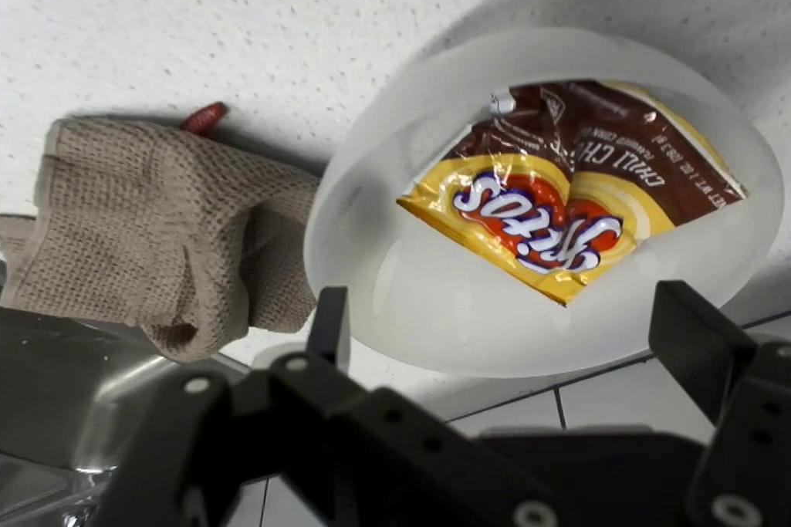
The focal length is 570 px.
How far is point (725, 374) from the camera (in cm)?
12.8
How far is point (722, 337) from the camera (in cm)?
12.8
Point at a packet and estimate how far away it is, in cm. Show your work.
Pixel: (583, 173)
Endpoints: (504, 269), (659, 103)
Apparent size = √((659 − 504)² + (269 − 103)²) = 227 px
True size ≈ 10.1 cm
Distance = focal length × true size ÷ apparent size = 570 × 10.1 ÷ 227 = 25.4 cm
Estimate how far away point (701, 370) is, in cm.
13.6
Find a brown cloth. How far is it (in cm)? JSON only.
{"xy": [158, 248], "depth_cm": 30.6}
